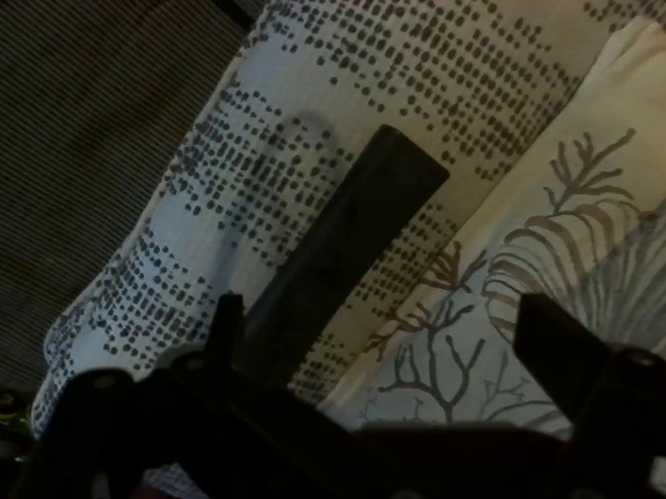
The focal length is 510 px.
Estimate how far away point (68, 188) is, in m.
0.472
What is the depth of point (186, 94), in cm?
47.1
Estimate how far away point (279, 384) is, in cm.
36.3
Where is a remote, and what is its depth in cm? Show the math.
Position in the image: (349, 229)
Edges: (302, 238), (358, 281)
Size in the image = sqrt((358 - 302)^2 + (281 - 238)^2) = 71 px
Actual size: about 4.8 cm
Distance = focal length * actual size / size in the image = 510 * 4.8 / 71 = 34.5 cm
